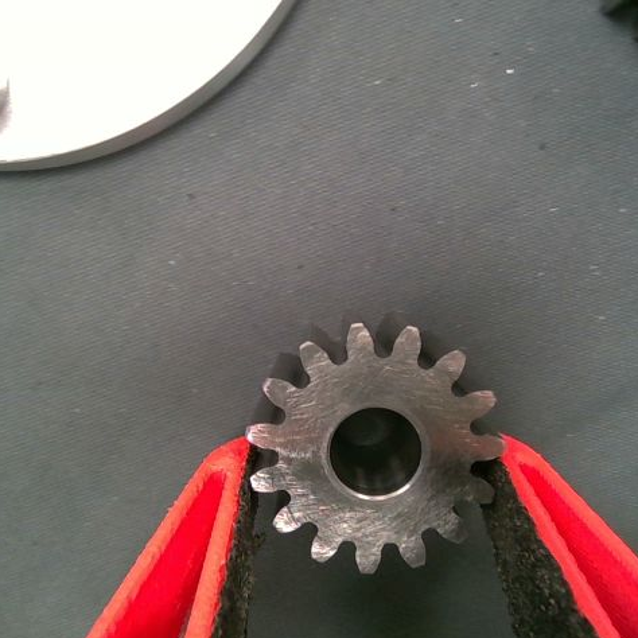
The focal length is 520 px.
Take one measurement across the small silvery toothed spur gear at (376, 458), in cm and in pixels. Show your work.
True span ≈ 3.5 cm
Endpoints: (357, 323), (388, 543)
Span in the image = sqrt((388 - 357)^2 + (543 - 323)^2) = 222 px
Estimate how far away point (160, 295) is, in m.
0.10
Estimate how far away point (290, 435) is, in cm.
8.3
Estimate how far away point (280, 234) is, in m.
0.10
